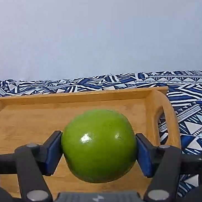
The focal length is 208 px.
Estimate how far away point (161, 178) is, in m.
0.067
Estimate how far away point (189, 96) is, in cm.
38.7
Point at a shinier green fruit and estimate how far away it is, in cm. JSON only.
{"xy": [100, 145], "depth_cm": 11.0}
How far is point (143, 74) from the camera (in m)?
0.577
